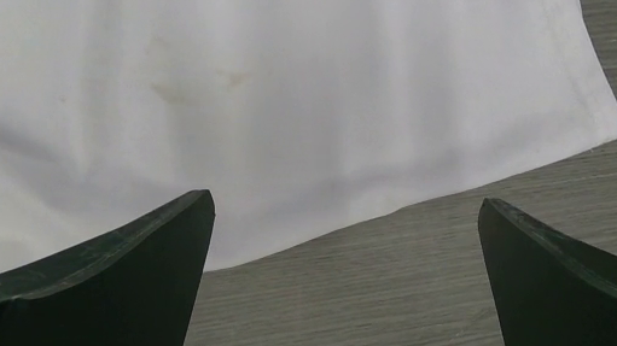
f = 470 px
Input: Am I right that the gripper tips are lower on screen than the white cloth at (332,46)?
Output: yes
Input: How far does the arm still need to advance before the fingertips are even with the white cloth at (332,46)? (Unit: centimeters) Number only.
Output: 12.8
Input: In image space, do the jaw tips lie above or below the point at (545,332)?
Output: above
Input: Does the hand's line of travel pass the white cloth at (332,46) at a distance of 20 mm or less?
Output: no
